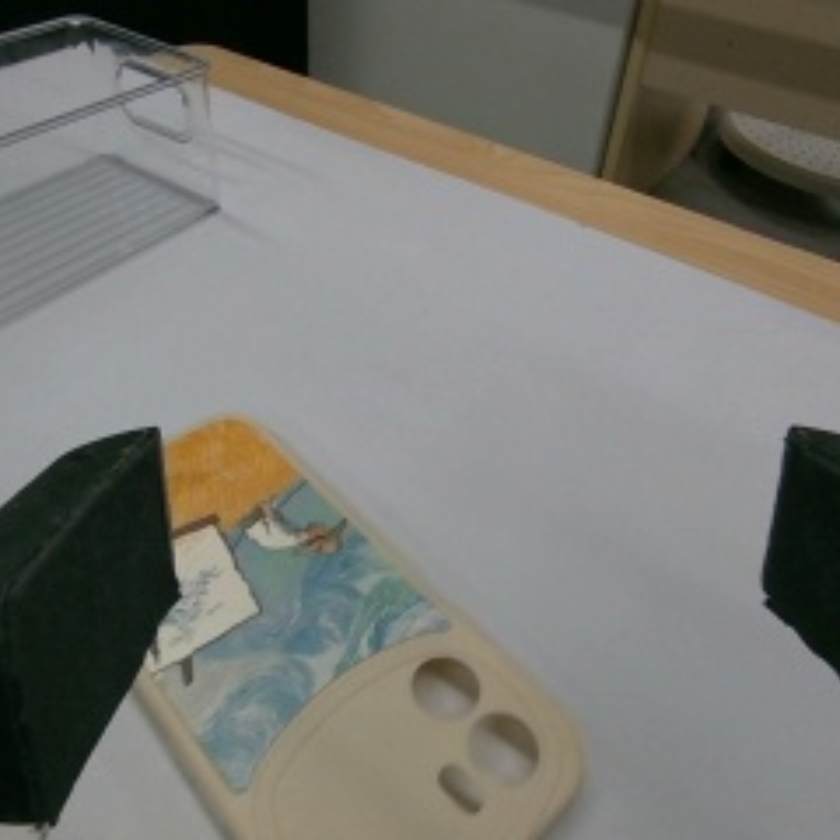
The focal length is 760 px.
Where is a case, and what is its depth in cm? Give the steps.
Position in the image: (348, 666)
Edges: (203, 795), (415, 576)
Size in pixels = √((415 − 203)² + (795 − 576)²) = 305 px
True size ≈ 8.1 cm
Distance = focal length × true size ÷ size in pixels = 760 × 8.1 ÷ 305 = 20.2 cm
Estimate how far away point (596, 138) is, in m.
1.45
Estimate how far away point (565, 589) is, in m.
0.24
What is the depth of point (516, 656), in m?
0.22
